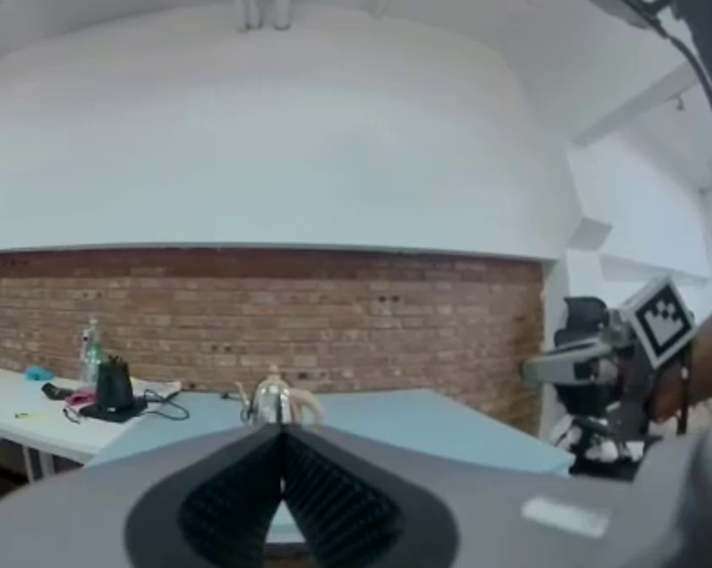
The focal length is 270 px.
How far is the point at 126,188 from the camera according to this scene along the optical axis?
2.837 feet

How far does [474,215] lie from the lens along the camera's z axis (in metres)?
1.362

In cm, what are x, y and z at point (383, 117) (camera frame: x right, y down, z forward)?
(16.7, -81.1, 128.0)

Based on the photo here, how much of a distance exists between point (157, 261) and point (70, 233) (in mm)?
427

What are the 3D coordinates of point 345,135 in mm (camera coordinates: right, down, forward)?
(-24, -679, 1202)

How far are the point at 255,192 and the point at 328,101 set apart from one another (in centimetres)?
60.2

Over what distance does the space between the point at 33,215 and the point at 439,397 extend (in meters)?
2.028

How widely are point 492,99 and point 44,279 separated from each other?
272.3 centimetres

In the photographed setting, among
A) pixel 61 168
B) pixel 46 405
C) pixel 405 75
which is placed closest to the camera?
pixel 46 405

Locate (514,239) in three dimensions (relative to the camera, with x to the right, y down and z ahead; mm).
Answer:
(835, -231, 1430)

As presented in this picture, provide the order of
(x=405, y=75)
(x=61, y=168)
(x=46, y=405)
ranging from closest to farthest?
(x=46, y=405), (x=61, y=168), (x=405, y=75)

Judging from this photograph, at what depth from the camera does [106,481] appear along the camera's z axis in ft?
0.139

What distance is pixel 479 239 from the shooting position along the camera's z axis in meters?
1.355

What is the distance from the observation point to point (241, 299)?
43.29 inches

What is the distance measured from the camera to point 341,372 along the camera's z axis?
1.201 m

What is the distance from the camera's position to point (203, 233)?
96.0 centimetres

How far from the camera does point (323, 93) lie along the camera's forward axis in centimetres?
120.0

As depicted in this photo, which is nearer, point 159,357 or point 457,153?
point 159,357

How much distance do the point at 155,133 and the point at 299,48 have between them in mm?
885

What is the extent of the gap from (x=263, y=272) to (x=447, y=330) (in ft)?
3.063

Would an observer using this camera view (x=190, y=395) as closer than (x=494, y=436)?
No

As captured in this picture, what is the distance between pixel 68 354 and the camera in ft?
2.599

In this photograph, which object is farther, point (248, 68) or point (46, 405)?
point (248, 68)
